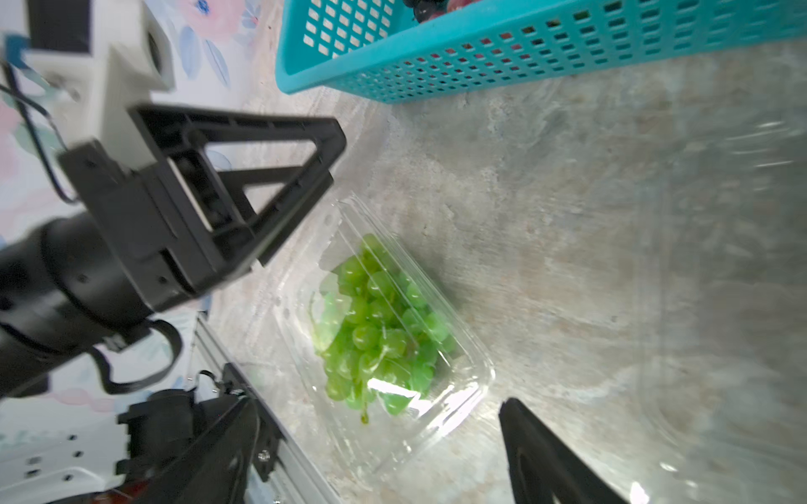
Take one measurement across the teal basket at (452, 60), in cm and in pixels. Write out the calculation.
Physical size ≈ 29.7 cm
Edges: (278, 51), (705, 51)
Size in pixels = 705 - 278 = 427 px
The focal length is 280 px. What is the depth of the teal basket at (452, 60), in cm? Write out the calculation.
Distance = focal length * physical size / size in pixels = 280 * 29.7 / 427 = 19.5 cm
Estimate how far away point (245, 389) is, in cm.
47.0
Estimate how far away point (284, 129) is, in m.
0.156
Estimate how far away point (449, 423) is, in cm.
23.4
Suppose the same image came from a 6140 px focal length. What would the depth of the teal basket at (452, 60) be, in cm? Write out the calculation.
Distance = focal length * physical size / size in pixels = 6140 * 29.7 / 427 = 427.1 cm
